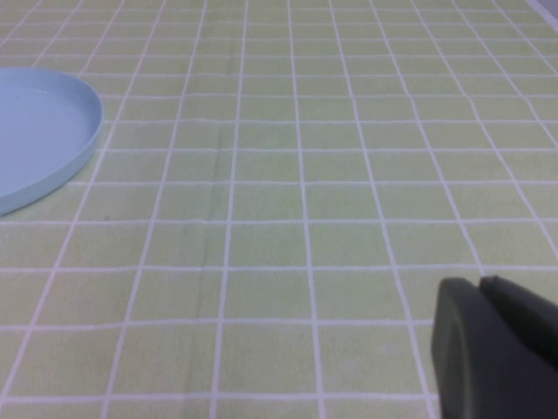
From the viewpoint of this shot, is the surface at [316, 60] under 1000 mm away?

Yes

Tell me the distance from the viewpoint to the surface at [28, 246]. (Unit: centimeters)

32 cm

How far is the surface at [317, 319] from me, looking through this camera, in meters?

0.28 m

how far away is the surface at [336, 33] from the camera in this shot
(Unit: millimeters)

556 mm

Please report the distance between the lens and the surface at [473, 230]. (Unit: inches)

13 in

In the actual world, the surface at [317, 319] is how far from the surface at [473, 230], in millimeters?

123 mm

